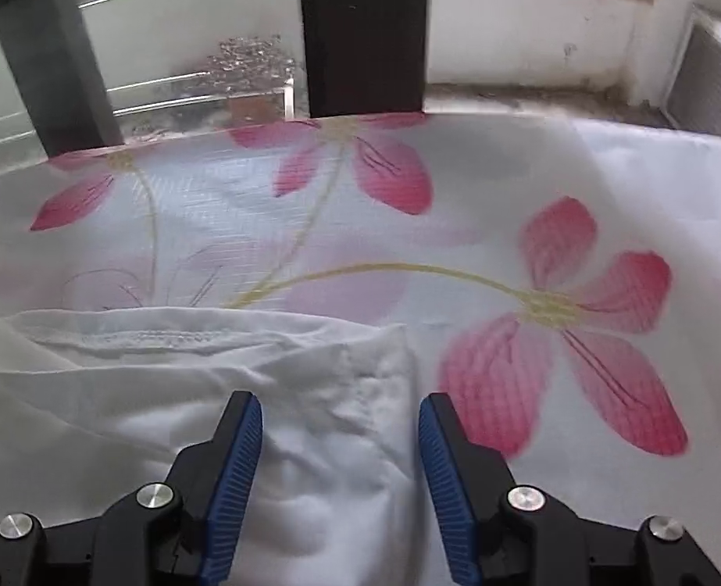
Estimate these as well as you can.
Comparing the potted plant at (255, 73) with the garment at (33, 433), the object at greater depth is the potted plant.
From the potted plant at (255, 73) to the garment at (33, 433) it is 151.5 cm.
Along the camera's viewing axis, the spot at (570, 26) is 151.7 cm out.
